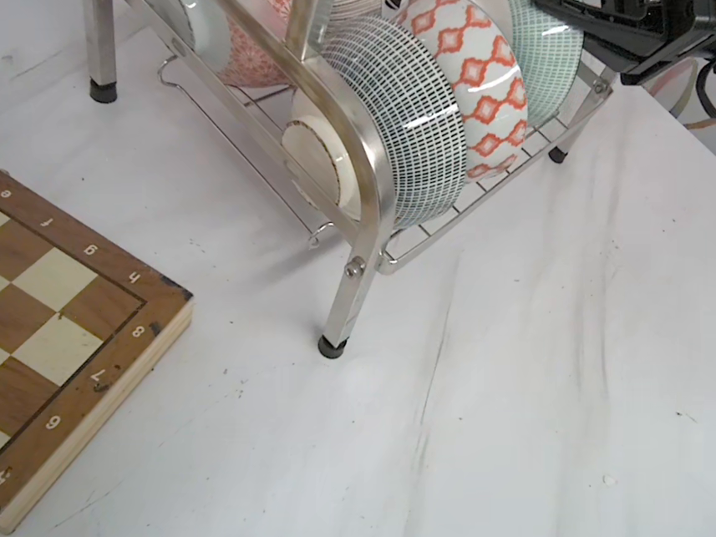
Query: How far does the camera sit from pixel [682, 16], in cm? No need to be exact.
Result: roughly 29 cm
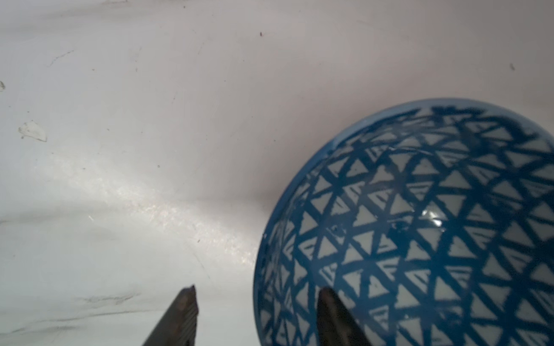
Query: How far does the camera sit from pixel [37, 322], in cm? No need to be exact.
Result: roughly 16 cm
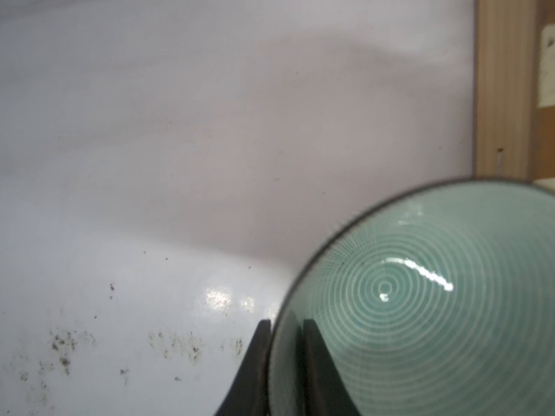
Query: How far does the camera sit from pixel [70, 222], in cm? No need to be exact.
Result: roughly 13 cm
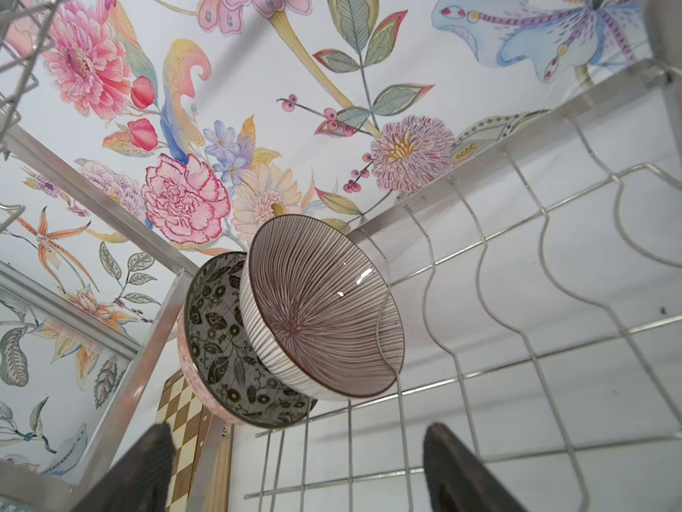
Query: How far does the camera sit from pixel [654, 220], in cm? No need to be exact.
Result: roughly 23 cm
